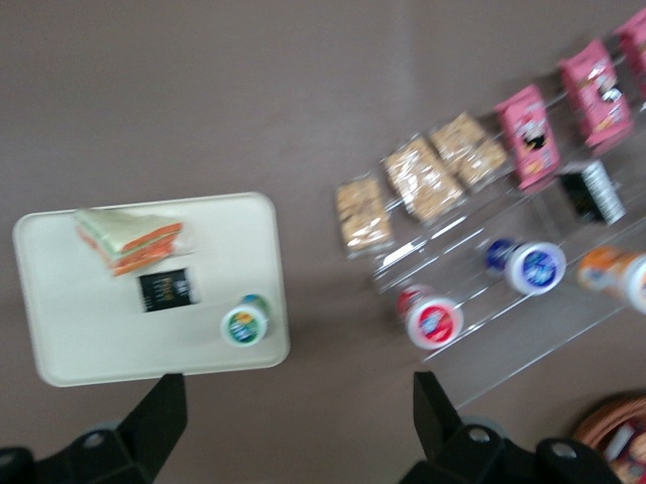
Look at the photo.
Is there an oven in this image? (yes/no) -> No
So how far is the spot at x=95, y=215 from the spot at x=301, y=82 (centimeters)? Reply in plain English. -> Straight-line distance, the spot at x=95, y=215 to the spot at x=301, y=82: 34.3 cm.
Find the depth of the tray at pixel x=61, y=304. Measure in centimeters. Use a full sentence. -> From the lens, the tray at pixel x=61, y=304 is about 58.4 cm away.
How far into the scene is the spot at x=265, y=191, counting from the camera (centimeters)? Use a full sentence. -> Measured from the camera, the spot at x=265, y=191 is 57.4 cm away.
